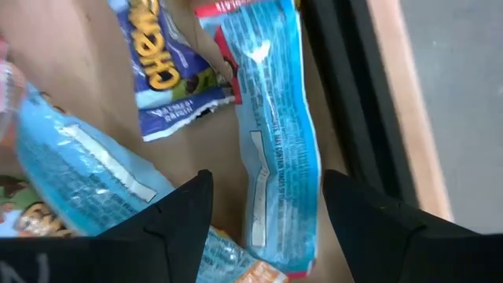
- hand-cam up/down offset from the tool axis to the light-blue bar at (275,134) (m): up: 0.025
